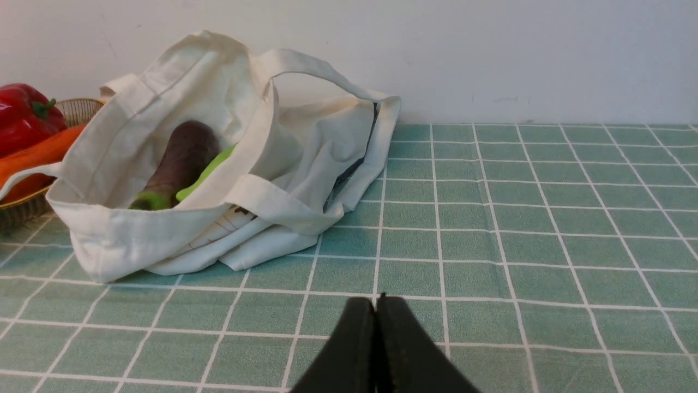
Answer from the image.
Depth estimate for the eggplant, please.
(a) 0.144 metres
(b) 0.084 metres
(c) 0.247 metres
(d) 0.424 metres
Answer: (d)
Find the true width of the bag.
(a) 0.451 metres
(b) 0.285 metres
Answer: (b)
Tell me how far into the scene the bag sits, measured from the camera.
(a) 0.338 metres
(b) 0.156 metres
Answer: (a)
